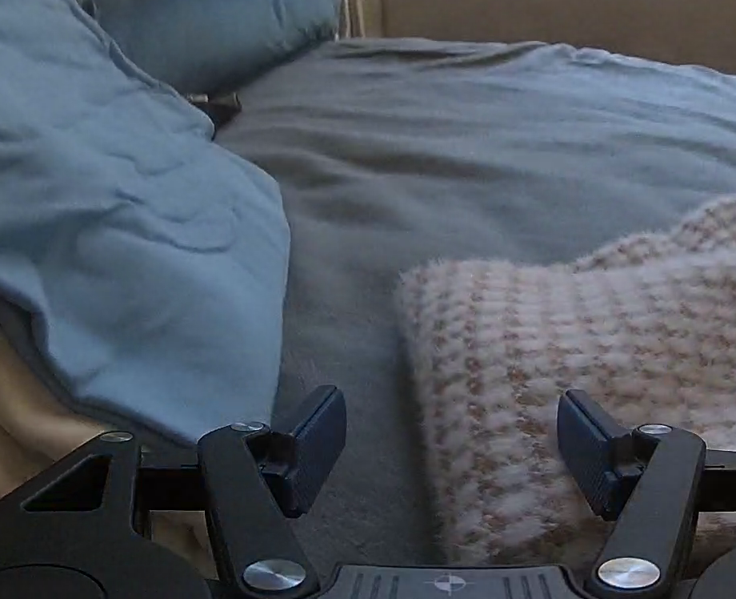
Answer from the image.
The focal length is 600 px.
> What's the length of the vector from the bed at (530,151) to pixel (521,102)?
About 0.143 m.
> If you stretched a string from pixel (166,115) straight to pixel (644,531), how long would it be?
About 0.348 m.
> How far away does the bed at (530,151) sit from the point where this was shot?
About 0.435 m.
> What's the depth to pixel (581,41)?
About 1.338 m.
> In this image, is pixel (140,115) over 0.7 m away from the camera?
No.
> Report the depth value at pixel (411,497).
About 0.189 m.
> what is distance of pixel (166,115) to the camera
About 0.343 m.
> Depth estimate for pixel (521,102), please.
About 0.551 m.
